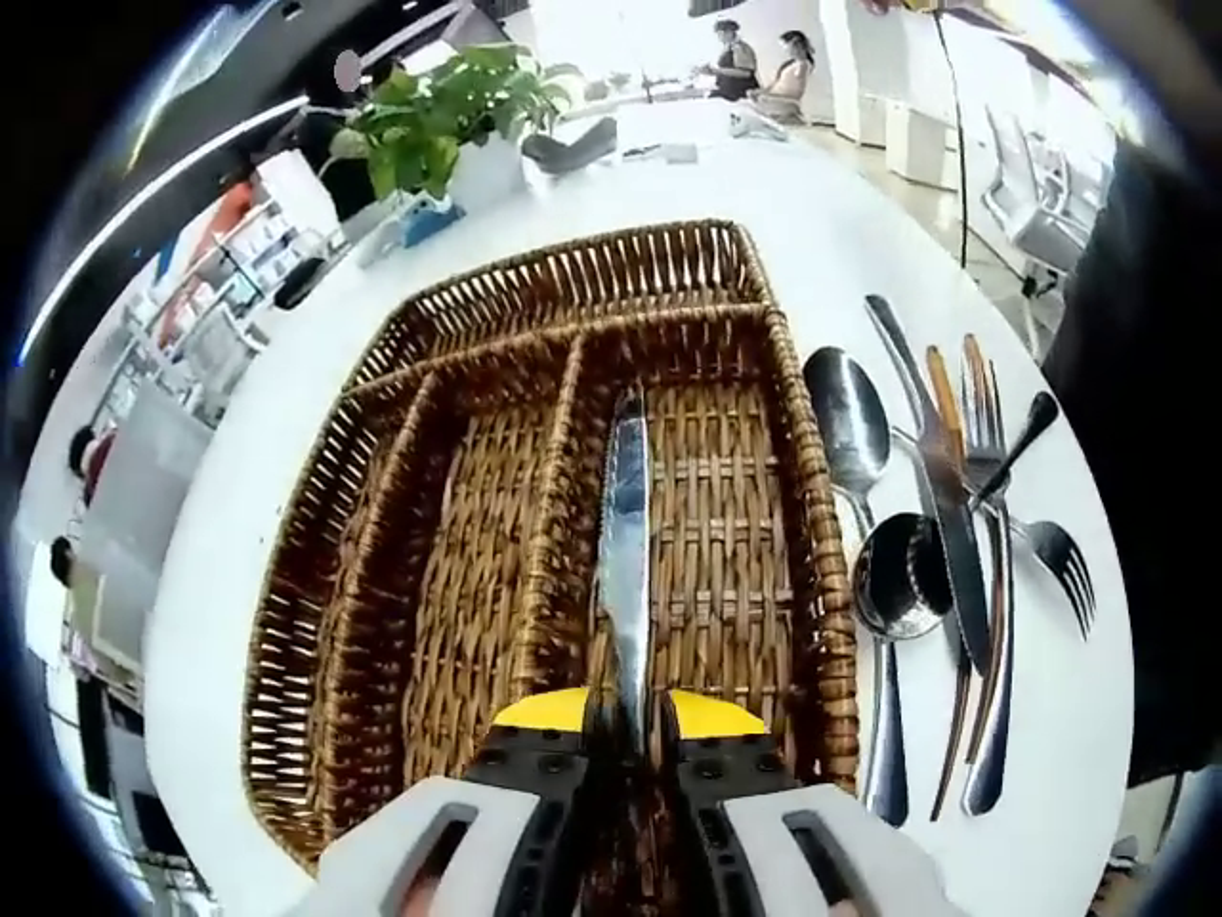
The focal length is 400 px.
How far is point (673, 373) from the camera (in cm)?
18.3
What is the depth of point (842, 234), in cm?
25.6
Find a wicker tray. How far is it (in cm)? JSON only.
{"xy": [426, 600], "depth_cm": 16.4}
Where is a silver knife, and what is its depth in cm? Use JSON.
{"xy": [625, 486], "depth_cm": 15.9}
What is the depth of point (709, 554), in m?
0.15
